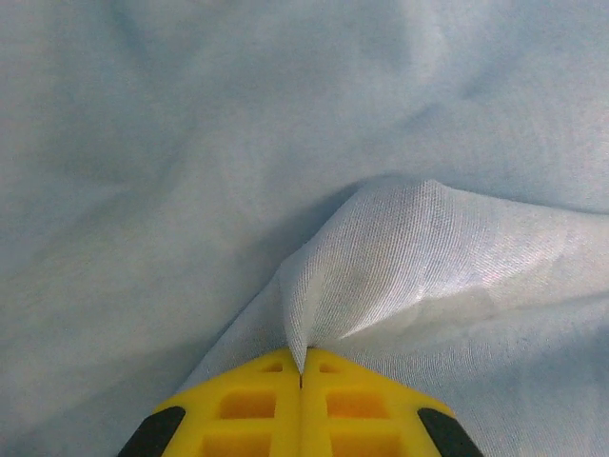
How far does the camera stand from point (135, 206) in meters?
0.09

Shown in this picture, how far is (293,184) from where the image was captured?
0.10 meters

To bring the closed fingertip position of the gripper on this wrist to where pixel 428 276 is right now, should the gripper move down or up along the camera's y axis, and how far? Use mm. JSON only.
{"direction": "up", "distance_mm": 23}

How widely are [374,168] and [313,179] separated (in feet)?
0.06

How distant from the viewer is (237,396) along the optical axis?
0.235ft

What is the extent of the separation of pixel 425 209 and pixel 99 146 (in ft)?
0.27

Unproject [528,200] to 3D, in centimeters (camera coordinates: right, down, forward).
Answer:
(6.6, -0.9, 10.7)

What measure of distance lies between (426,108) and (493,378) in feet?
0.26

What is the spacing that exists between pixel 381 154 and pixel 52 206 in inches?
3.32

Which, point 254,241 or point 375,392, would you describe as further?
point 254,241

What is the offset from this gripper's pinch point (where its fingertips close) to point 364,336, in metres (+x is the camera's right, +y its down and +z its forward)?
(0.017, -0.006, 0.006)

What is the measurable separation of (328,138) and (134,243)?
0.186 ft

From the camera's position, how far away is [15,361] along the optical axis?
0.317ft

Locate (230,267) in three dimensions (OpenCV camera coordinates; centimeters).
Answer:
(-1.8, 0.9, 10.0)

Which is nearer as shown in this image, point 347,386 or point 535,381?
point 347,386

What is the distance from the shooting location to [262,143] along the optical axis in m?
0.10

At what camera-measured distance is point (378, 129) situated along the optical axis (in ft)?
0.32

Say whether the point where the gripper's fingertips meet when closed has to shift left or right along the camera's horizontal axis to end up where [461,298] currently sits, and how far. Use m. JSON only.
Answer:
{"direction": "right", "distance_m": 0.044}

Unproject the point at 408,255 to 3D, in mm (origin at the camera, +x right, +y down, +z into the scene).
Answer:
(27, 6, 93)

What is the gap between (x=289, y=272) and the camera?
0.09m

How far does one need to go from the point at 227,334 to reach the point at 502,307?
77 mm

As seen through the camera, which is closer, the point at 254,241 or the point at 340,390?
the point at 340,390

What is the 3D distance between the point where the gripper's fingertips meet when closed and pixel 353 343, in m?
0.02

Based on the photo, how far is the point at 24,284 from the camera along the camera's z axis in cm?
9.4

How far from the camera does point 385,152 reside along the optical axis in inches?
3.92
